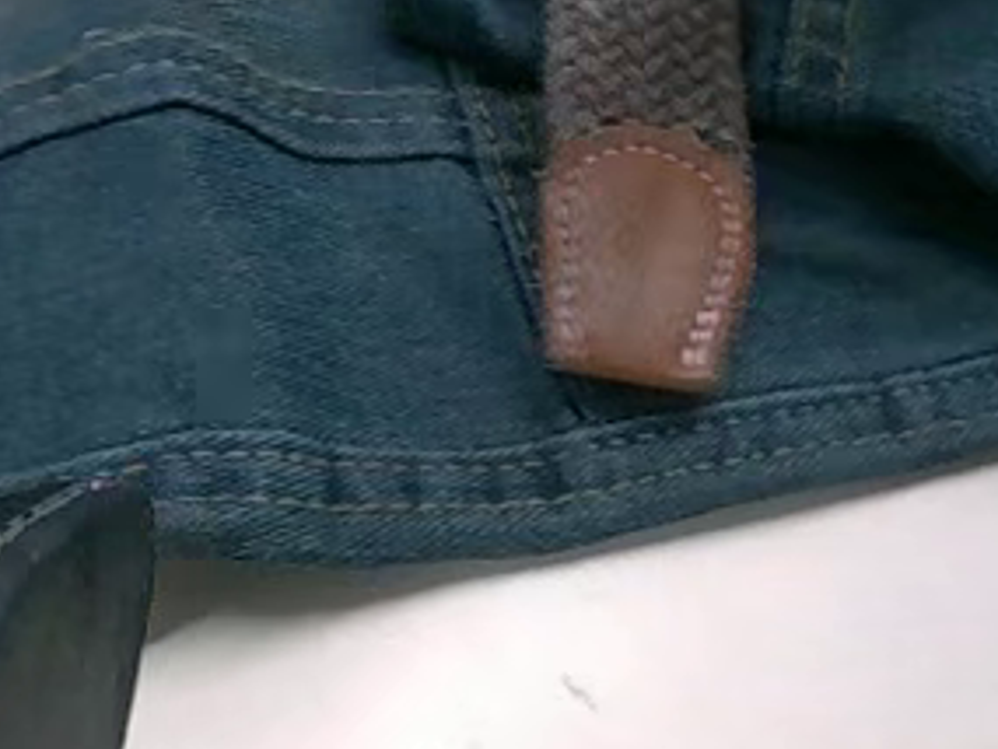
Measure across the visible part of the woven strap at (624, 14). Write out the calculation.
True size ≈ 2.9 cm
Edge pixels: (548, 14), (740, 14)
Size in pixels = 740 - 548 = 192 px
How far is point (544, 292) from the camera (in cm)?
18.6
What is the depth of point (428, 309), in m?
0.20
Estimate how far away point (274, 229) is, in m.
0.20
